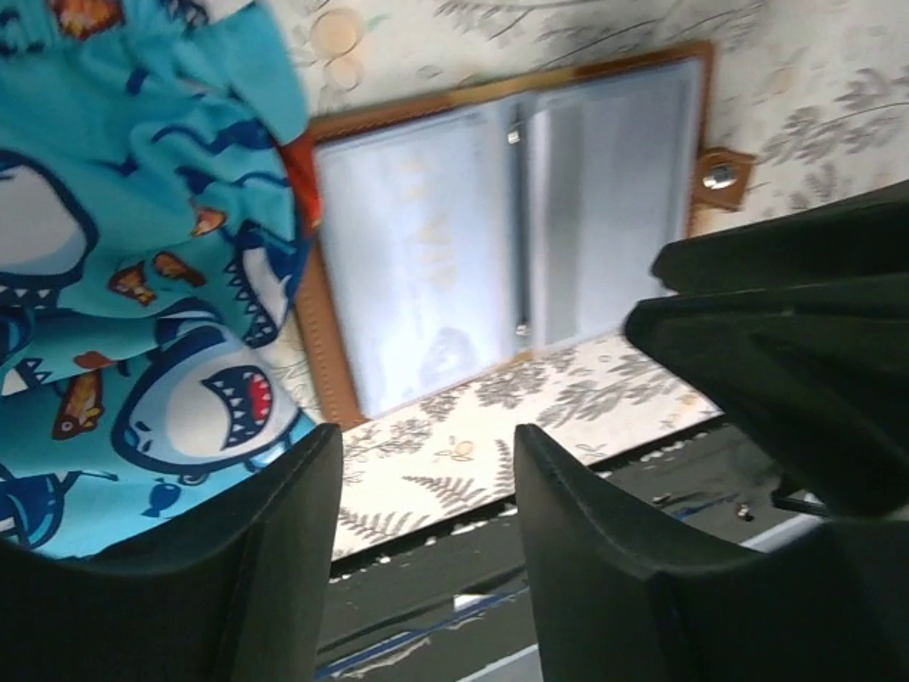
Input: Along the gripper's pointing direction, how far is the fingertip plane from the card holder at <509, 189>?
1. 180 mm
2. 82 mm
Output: 2
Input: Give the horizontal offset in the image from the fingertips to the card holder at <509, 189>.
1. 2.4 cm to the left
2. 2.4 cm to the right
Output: 2
